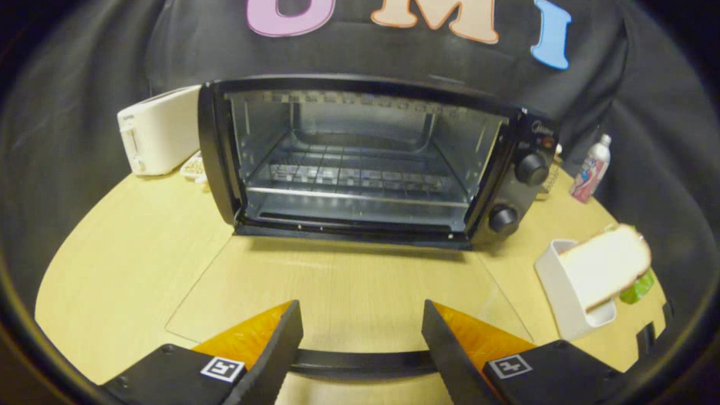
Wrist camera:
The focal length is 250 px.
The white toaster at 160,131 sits 325 mm from the camera.
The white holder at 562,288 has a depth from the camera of 199 mm.
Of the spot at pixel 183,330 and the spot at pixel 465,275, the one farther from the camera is the spot at pixel 465,275.
